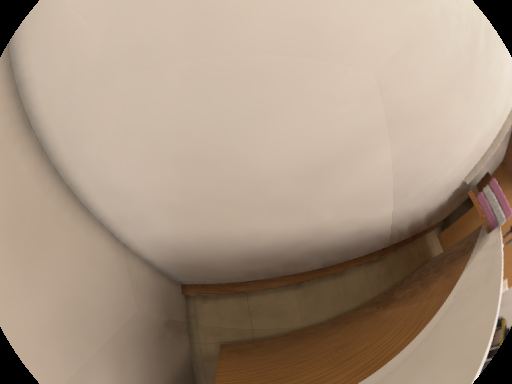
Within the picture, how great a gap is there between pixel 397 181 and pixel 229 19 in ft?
1.310

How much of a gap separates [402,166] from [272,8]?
33.1 centimetres

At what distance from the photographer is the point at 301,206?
0.296 metres

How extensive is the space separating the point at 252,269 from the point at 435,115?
0.729m

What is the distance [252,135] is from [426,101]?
0.253m

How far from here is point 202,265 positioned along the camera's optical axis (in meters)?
0.518

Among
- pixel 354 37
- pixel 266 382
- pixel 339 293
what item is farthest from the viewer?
pixel 339 293

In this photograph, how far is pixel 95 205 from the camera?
20.4 centimetres

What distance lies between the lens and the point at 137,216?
0.246 meters

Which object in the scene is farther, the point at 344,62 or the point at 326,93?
the point at 326,93

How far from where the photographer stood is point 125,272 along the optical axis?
1.010 ft

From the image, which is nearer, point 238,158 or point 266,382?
point 238,158

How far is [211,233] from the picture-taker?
0.328 m

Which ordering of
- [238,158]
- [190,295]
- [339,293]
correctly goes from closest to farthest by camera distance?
[238,158] → [190,295] → [339,293]

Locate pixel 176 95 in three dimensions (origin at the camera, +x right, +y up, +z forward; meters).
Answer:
(-0.066, 0.080, 0.119)

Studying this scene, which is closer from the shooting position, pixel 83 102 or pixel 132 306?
pixel 83 102

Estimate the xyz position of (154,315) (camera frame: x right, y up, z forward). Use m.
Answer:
(-0.332, -0.404, 0.401)

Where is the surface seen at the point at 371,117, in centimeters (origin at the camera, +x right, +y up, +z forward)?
(13.5, 8.7, 16.0)

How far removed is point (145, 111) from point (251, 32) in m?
0.109

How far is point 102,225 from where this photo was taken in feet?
0.815

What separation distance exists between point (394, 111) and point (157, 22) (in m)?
0.257

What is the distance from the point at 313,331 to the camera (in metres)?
0.710

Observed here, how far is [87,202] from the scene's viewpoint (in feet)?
0.636
